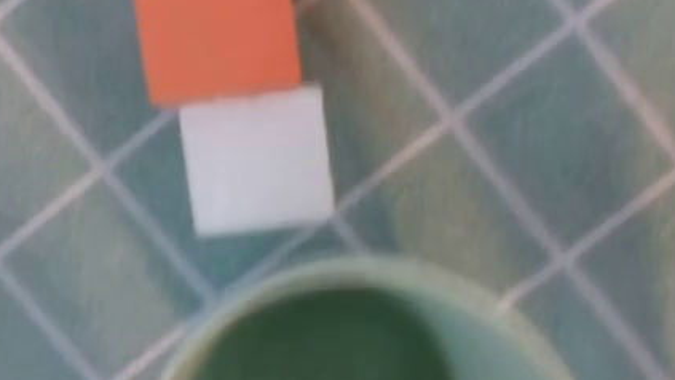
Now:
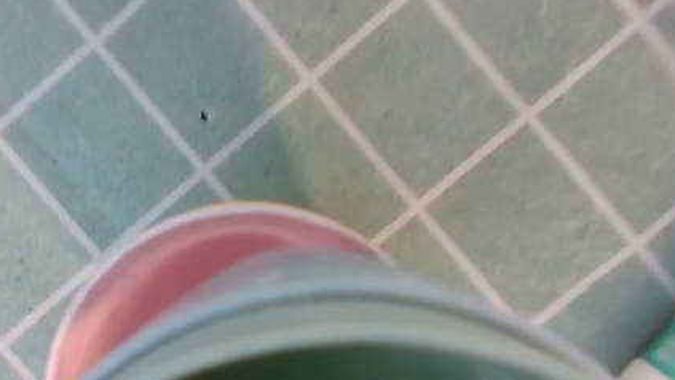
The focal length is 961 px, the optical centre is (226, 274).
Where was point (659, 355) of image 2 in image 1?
out of view
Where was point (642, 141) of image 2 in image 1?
out of view
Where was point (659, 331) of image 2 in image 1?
out of view
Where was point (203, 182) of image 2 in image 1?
out of view
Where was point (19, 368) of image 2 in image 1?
out of view
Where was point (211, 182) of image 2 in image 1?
out of view
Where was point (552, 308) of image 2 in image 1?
out of view
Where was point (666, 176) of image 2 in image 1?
out of view
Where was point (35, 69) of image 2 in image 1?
out of view
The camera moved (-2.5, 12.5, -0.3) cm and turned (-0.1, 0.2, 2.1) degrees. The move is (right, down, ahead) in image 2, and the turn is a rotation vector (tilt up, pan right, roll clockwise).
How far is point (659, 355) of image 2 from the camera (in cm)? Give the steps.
In image 1: out of view, so can't triangulate
Depth ≈ 28.0 cm
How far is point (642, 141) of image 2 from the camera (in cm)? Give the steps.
In image 1: out of view, so can't triangulate
Depth ≈ 29.2 cm
